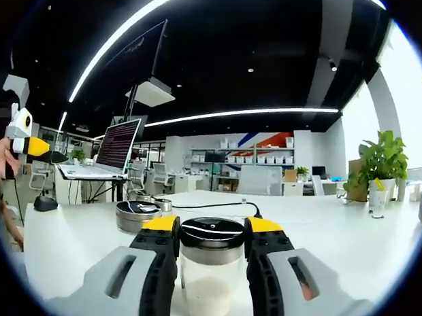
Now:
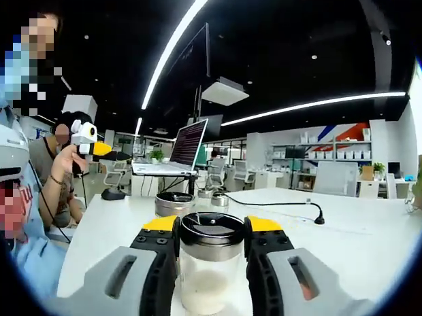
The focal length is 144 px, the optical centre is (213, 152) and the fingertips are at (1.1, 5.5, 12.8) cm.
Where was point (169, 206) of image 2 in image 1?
[135, 219]
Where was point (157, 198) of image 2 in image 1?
[119, 209]
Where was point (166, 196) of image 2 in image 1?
[128, 207]
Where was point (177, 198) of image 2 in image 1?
[143, 208]
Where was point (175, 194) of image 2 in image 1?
[140, 204]
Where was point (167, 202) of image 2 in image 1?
[133, 214]
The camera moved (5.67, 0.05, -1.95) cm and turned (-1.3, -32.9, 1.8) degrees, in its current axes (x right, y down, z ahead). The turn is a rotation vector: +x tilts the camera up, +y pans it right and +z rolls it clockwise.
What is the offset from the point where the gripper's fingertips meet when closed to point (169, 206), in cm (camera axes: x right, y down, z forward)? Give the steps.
Match in image 1: (135, 219)
Lens distortion: too large to triangulate
Depth ~ 16.0 cm
Right of the camera ~ -5.3 cm
Down from the camera ~ 6.5 cm
From the fingertips = (right, down, depth) - fingertips = (-5.3, 6.5, 16.0) - (1.1, 5.5, 12.8) = (-6.4, 1.0, 3.2) cm
Would closing now pinch that exact spot? no
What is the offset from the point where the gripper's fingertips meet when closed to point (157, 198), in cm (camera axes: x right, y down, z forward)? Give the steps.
Match in image 1: (119, 209)
Lens distortion: too large to triangulate
Depth ~ 16.8 cm
Right of the camera ~ -7.1 cm
Down from the camera ~ 5.8 cm
From the fingertips = (right, down, depth) - fingertips = (-7.1, 5.8, 16.8) - (1.1, 5.5, 12.8) = (-8.2, 0.3, 4.0) cm
Would closing now pinch that exact spot? no
